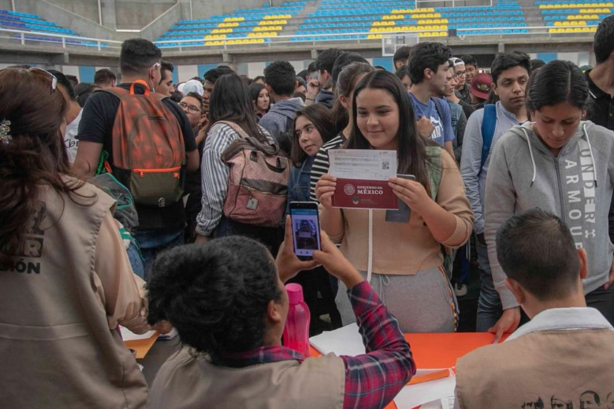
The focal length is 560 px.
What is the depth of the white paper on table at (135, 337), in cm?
197.8
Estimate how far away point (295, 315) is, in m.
1.61
